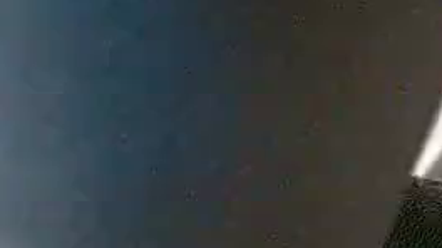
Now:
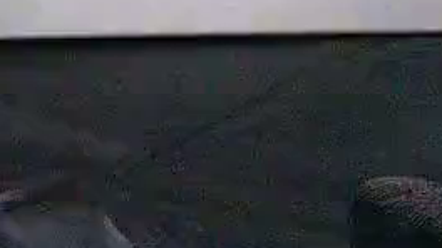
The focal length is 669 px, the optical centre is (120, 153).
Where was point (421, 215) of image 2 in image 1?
on the gripper
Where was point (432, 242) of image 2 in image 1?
on the gripper
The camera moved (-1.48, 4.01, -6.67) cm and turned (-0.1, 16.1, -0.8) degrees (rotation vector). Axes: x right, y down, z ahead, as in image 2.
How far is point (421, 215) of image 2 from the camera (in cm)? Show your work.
Match in image 1: it moves with the camera, so can't triangulate
Depth by eye ≈ 8.4 cm
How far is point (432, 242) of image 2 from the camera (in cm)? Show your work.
Match in image 1: it moves with the camera, so can't triangulate
Depth by eye ≈ 8.1 cm
